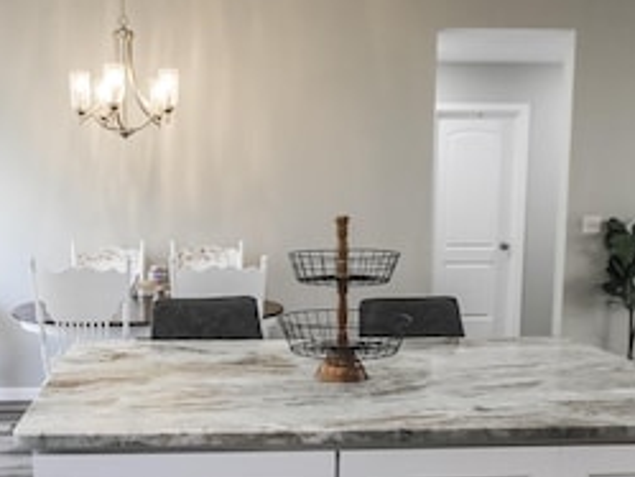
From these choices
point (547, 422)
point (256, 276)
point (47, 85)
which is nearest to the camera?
point (547, 422)

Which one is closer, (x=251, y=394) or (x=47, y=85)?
(x=251, y=394)

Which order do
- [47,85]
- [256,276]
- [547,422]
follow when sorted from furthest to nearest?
[47,85] > [256,276] > [547,422]

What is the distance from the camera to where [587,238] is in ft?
17.3

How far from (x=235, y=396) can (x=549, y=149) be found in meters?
5.72

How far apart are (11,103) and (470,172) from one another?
3.97m

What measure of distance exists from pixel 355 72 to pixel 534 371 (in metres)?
3.22

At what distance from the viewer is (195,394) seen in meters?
1.70

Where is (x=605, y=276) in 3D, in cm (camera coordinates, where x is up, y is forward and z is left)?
(-27, 529, -185)

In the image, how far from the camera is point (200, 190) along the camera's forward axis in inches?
189

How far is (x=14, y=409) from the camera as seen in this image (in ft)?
14.6

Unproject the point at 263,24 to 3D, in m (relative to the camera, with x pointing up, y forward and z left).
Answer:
(1.34, 4.81, 0.37)

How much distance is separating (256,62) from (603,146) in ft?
7.59

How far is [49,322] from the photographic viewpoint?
3.73 m

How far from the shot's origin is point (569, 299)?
5283 millimetres

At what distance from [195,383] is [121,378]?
200 mm

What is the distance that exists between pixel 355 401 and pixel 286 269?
130 inches

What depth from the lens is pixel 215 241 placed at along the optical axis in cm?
484

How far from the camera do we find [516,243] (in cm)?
687

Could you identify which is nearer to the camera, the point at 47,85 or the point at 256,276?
the point at 256,276

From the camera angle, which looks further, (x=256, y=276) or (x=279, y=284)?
(x=279, y=284)

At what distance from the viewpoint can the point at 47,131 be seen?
4.61 metres

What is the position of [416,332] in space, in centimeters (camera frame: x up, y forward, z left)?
(-32, 253, -31)
